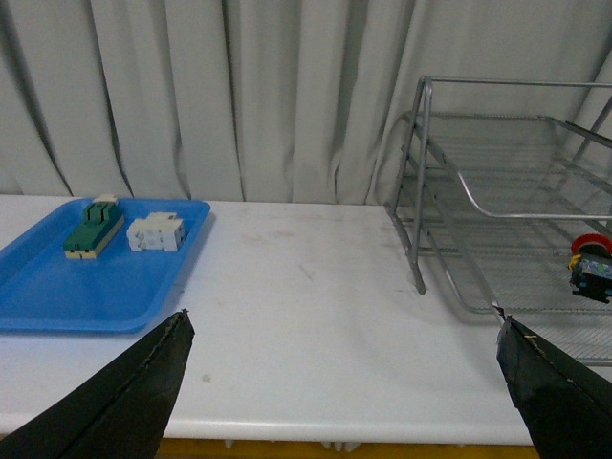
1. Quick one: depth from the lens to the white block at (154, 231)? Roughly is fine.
57 centimetres
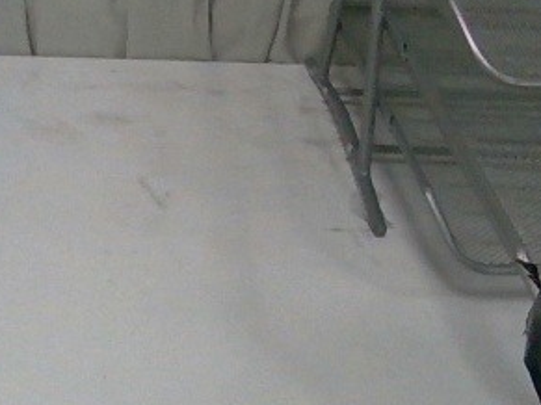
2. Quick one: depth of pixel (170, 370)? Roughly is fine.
43 centimetres
